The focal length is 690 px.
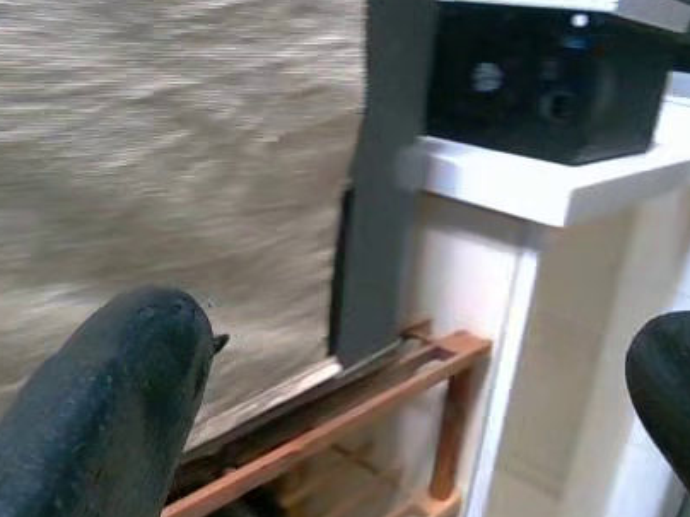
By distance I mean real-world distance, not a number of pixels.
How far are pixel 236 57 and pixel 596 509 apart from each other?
0.953m

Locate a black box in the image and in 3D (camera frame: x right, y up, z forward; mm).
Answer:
(552, 77), at (192, 168, 629)

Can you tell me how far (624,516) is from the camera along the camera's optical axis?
3.476ft

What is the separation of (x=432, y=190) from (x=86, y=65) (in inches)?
14.99

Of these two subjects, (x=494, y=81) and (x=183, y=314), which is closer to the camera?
(x=183, y=314)

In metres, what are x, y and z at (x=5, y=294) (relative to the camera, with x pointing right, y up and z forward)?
(-0.137, -0.015, 0.281)

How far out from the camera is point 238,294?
380 millimetres

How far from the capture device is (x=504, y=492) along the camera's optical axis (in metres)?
0.713

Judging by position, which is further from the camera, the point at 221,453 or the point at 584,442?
the point at 584,442

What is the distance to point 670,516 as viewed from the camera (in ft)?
3.644

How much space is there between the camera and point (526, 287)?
59.6 cm

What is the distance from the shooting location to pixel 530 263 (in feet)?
1.940

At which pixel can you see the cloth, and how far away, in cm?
[50,94], 27.0 cm

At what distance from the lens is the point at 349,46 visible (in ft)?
1.265

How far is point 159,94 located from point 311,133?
10.0 cm

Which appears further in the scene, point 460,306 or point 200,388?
point 460,306

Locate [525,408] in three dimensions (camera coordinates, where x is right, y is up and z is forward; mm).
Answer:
(181, -151, 675)

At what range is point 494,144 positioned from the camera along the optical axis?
0.676m

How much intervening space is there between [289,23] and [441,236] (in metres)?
0.326
